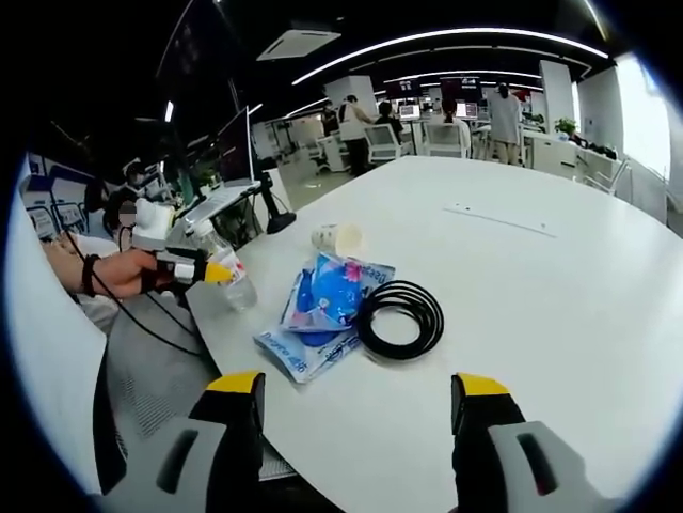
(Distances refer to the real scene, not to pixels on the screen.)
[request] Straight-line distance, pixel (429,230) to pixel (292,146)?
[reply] Estimated: 5.14 m.
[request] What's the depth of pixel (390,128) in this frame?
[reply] It's about 2.43 m away.
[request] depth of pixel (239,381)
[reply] It's roughly 0.09 m from the lens.
